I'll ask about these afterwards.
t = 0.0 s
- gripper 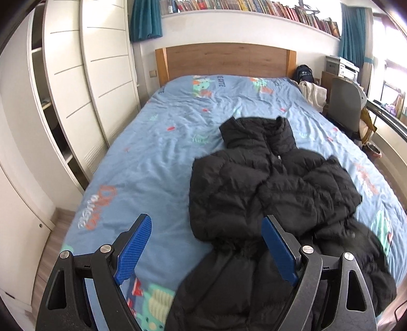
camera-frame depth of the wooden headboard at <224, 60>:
56.6 inches.
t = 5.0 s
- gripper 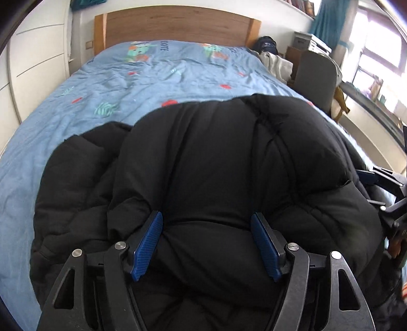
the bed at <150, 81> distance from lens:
18.8 inches.
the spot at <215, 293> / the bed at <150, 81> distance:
22.9 inches.
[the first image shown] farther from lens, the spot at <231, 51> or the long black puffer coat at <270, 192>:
The spot at <231, 51>.
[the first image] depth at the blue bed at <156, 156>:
24.2 inches.
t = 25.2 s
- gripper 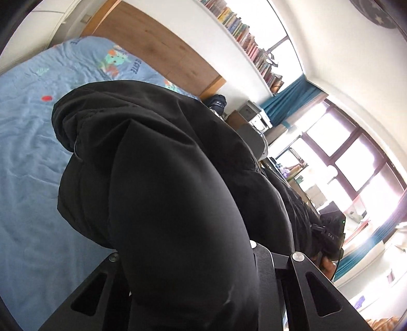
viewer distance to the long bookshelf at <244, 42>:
53.5 inches.
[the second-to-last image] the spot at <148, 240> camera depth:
3.2 inches.
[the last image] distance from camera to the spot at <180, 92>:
52.3 inches.
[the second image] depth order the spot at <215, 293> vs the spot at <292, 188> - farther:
The spot at <292, 188>.
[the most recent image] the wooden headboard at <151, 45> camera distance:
42.8 inches.
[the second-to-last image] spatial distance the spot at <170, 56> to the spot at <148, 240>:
42.8 inches.
